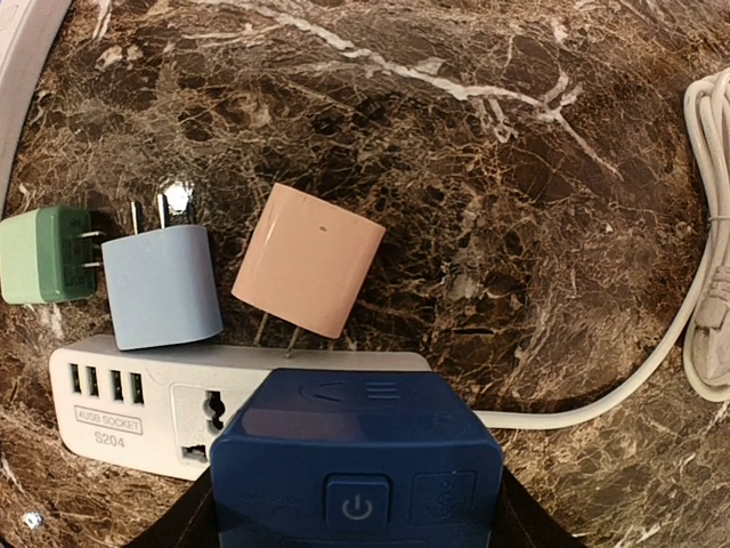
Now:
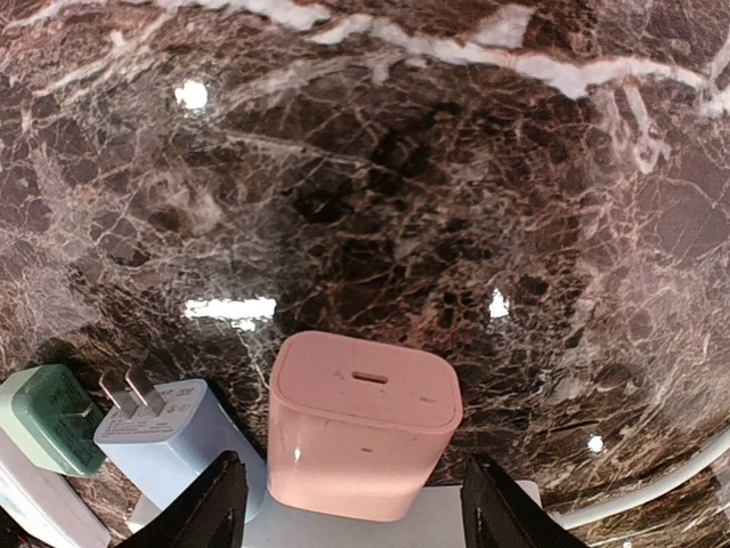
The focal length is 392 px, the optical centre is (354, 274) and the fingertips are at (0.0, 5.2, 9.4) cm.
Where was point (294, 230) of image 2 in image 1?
[307, 135]
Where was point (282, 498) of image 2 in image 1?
[240, 292]
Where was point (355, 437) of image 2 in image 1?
[318, 216]
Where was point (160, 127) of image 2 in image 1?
[254, 71]
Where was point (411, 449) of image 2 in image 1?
[351, 232]
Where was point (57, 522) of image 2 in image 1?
out of view
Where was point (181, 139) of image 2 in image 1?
[264, 80]
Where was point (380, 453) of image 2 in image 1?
[331, 234]
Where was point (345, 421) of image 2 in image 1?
[316, 200]
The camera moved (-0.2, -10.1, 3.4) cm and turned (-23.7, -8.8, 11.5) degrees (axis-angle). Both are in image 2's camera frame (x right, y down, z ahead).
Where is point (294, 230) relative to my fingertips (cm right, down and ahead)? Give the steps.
Same point in image 1: (307, 135)
Lens distortion: small
With the camera's turn undone = (307, 135) rotated by (23.7, 8.8, -11.5) degrees = (310, -78)
Shift in y = -78 − 230 = -308 px
Pixels from centre = -78 − 274 = -352 px
Depth = (focal length × move down − pixels from centre × move ahead) ÷ shift = (392 × (-10.1) − (-352) × 3.4) ÷ (-308) = (-3959.2 − (-1196.8)) ÷ (-308) = -2762.4 ÷ (-308) = 9.0 cm
Right of the camera = (x − centre x) × depth ÷ focal length = (294 − 354) × 9.0 ÷ 392 = -1.4 cm
Down from the camera = (y − centre y) × depth ÷ focal length = (230 − 274) × 9.0 ÷ 392 = -1.0 cm
Offset = (right, down, depth) − fingertips = (-1.4, -1.0, 9.0) − (0.0, 5.2, 9.4) = (-1.4, -6.2, -0.4) cm
Is that point where the fingertips would close? no
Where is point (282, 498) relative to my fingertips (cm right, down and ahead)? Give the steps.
Same point in image 1: (240, 292)
Lens distortion: too large to triangulate
Depth ≈ 9.1 cm
Right of the camera ≈ -1.9 cm
Down from the camera ≈ 5.9 cm
Offset = (right, down, depth) − fingertips = (-1.9, 5.9, 9.1) − (0.0, 5.2, 9.4) = (-1.9, 0.7, -0.3) cm
Is that point where the fingertips would close? yes
